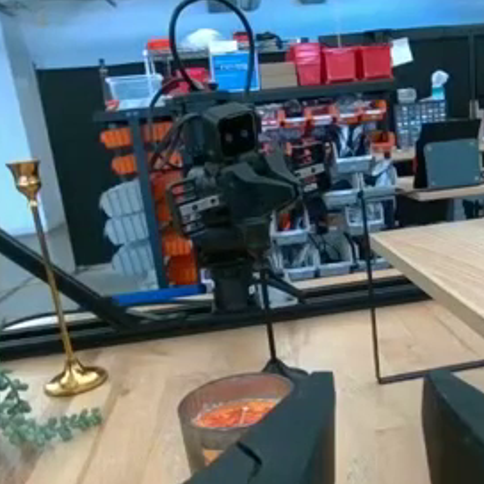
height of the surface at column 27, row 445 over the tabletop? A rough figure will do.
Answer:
approx. 0 inches
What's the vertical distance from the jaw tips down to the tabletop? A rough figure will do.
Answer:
approx. 8 inches
